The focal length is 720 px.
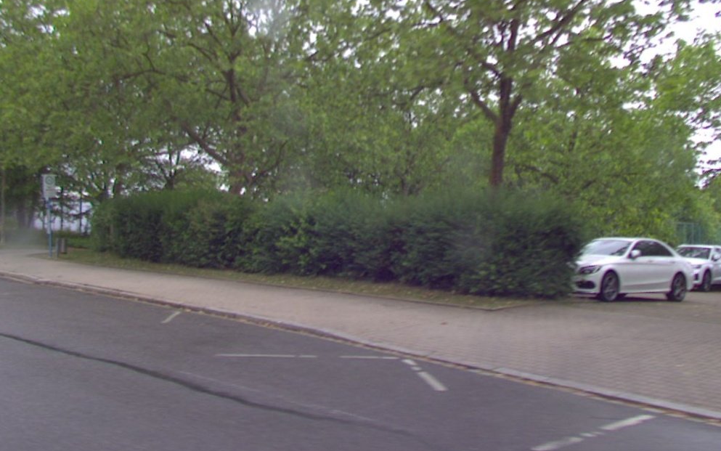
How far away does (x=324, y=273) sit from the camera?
18.6 m

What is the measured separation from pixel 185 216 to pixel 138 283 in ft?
13.2

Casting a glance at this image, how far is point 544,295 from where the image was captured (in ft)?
45.0

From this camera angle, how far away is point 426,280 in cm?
1526

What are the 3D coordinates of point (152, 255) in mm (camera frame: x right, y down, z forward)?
(-7328, 1024, 25571)

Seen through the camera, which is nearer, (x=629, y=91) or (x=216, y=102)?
(x=629, y=91)

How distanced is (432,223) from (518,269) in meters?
2.17

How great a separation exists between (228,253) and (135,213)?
22.9 feet

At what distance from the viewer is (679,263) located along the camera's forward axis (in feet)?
57.2

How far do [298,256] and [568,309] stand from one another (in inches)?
285

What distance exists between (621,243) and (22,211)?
4292cm

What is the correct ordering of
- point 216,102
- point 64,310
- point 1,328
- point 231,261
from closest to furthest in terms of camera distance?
point 1,328
point 64,310
point 231,261
point 216,102

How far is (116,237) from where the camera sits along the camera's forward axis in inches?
1160

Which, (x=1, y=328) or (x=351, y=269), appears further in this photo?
(x=351, y=269)

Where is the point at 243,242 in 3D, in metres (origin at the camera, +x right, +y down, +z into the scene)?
(-3.29, 0.47, 20.39)

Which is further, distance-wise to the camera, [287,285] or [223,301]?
[287,285]

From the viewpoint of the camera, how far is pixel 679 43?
27805mm

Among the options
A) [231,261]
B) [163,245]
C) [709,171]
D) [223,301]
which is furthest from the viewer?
[709,171]

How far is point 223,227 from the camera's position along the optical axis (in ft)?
69.1

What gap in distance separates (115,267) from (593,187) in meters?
19.9

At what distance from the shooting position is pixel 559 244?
1384 centimetres

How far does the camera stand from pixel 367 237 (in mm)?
16454

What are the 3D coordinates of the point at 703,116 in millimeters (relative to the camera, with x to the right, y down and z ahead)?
(13371, -4138, 28145)
